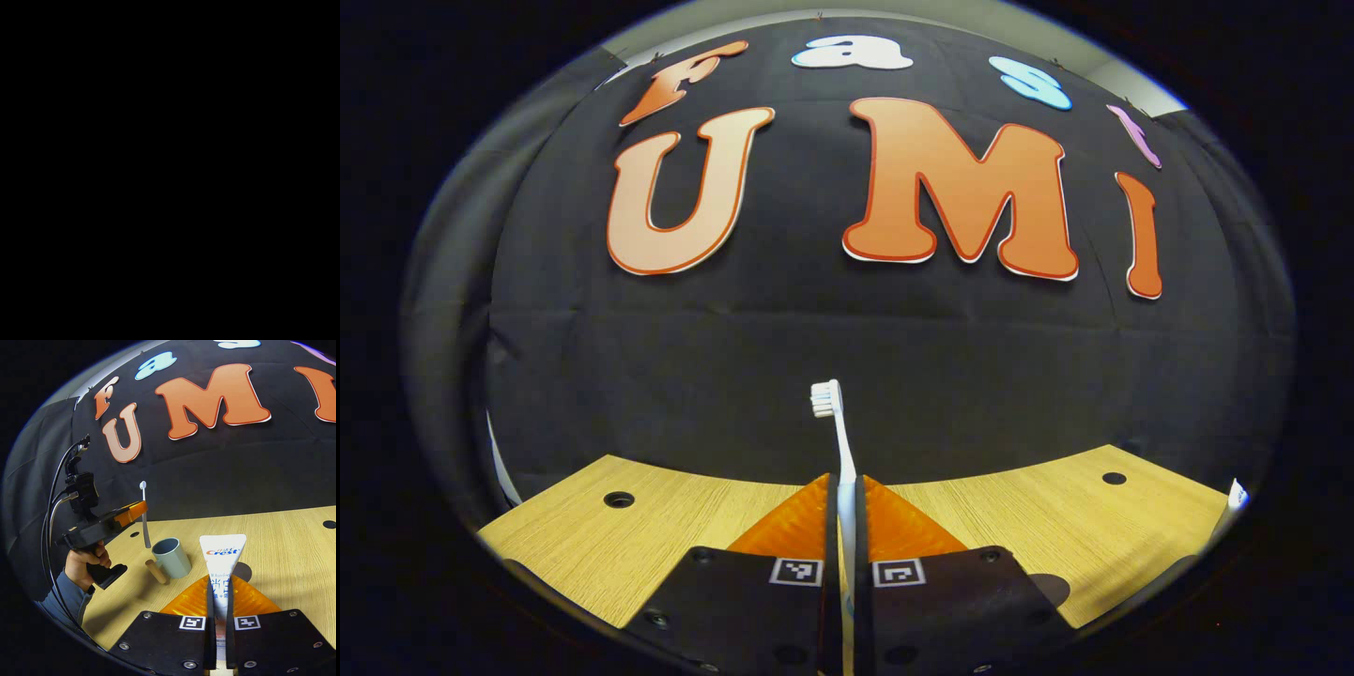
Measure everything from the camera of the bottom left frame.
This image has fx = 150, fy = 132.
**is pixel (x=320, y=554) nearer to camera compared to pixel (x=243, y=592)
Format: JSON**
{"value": false}

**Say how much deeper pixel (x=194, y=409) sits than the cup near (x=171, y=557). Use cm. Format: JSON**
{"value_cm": 7.0}

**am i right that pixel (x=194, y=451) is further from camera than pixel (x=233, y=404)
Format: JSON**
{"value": true}

